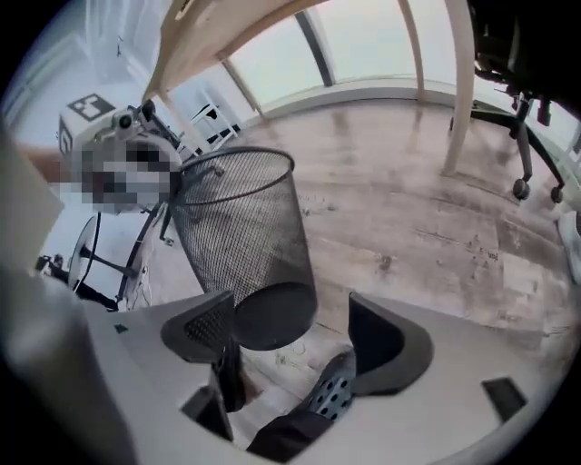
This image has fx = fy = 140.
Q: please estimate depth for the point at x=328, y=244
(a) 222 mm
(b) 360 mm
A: (b)
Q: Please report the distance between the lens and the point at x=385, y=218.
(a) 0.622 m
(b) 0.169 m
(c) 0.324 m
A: (c)
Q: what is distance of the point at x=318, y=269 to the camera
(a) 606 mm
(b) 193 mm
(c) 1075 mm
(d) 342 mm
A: (d)
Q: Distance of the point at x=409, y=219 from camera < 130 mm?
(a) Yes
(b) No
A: (b)
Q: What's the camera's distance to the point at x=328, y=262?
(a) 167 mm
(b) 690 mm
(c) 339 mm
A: (c)
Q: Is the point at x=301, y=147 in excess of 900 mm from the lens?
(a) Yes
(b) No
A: (b)
